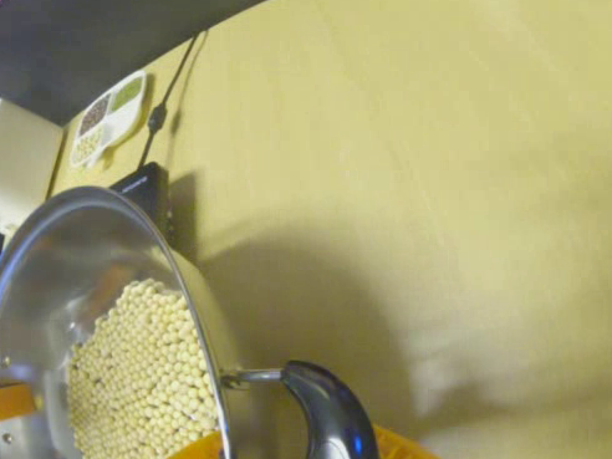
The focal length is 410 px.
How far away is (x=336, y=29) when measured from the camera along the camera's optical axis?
0.40 metres

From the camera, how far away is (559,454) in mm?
167

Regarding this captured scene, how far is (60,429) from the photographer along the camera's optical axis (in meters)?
0.23

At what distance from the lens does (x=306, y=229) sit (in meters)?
0.31

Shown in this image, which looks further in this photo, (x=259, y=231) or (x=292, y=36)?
(x=292, y=36)

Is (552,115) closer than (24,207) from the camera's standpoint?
Yes

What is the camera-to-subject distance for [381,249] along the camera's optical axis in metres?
0.28

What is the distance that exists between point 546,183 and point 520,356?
0.442 ft

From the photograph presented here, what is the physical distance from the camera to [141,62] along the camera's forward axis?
1.845 feet

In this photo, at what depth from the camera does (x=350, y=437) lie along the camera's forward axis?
91 mm

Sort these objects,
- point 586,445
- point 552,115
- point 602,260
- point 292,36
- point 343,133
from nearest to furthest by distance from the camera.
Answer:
point 586,445 < point 602,260 < point 552,115 < point 343,133 < point 292,36

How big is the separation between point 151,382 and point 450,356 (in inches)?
7.27

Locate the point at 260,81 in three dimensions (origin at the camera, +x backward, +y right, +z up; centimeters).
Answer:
(-42.0, -4.9, 19.1)

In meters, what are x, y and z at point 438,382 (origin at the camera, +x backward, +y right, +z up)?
(-0.222, 0.084, -0.106)

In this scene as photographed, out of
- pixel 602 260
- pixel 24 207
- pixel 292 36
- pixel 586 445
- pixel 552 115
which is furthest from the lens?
pixel 24 207

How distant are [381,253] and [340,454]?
19.9 centimetres

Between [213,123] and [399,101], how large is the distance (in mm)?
211

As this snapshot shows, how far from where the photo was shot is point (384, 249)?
0.28 meters

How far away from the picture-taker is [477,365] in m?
0.22

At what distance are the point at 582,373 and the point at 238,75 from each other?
1.556ft

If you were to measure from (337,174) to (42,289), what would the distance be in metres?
0.25

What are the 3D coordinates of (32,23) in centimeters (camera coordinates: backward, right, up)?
(-40.8, -39.4, 36.7)

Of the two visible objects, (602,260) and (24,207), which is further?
(24,207)
